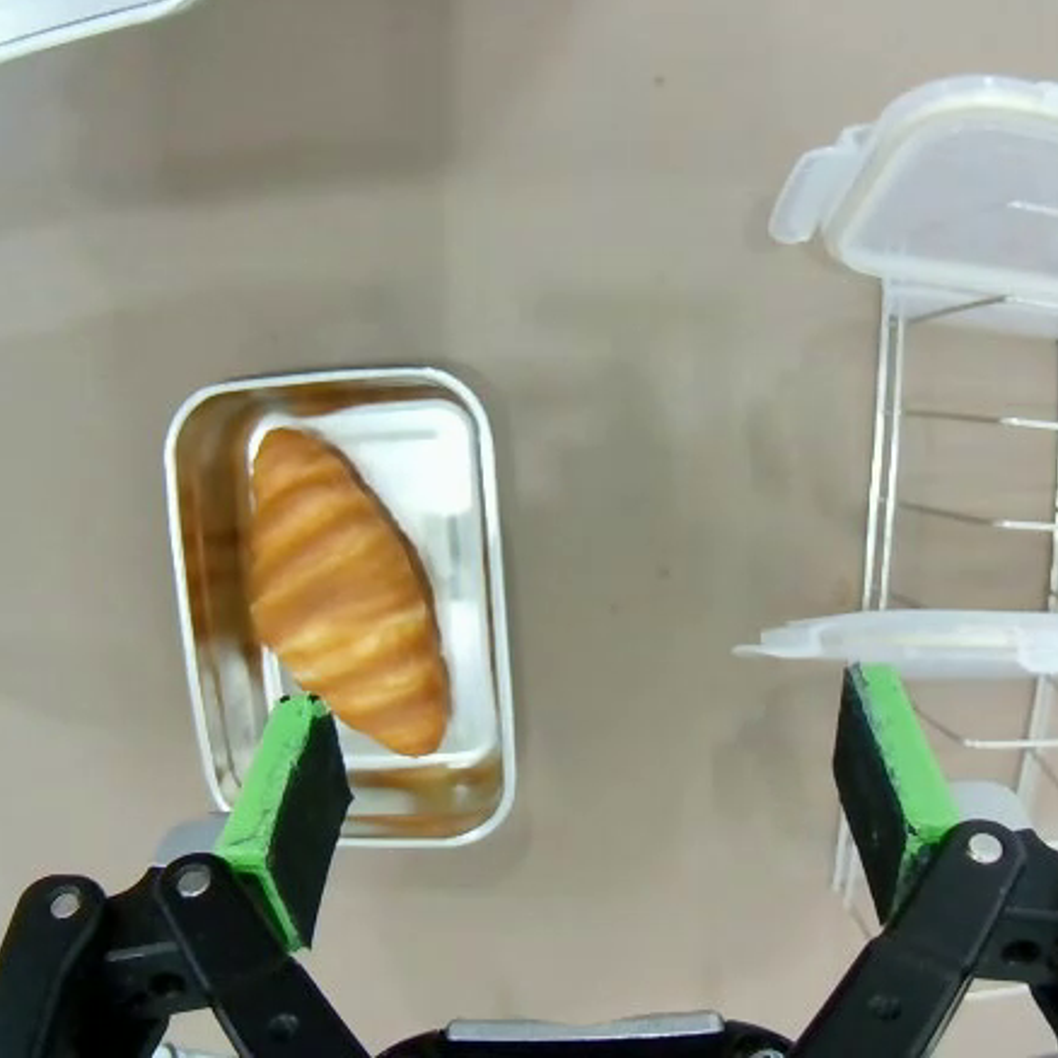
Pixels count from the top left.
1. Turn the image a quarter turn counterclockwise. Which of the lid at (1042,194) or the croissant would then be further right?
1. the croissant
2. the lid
1
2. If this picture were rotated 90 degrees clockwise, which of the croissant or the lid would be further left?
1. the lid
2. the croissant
2
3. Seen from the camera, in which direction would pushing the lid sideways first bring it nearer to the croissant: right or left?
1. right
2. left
2
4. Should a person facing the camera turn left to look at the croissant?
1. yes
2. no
2
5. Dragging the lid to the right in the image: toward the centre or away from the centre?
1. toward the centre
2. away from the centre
2
